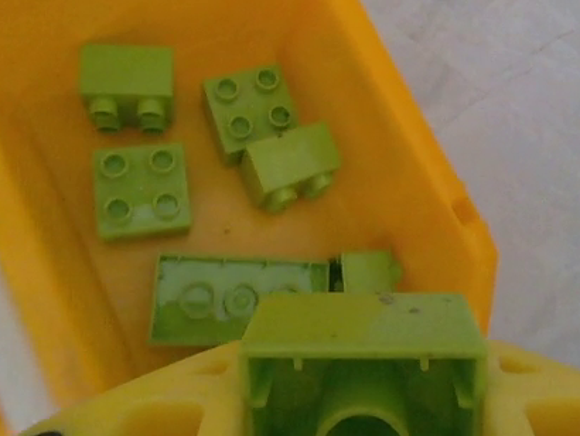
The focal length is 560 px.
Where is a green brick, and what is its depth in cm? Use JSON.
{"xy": [137, 180], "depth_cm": 19.7}
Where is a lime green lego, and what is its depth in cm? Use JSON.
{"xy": [126, 79], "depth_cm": 19.5}
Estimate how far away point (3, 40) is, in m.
0.17
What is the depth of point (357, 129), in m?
0.20
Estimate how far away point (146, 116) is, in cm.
20.4
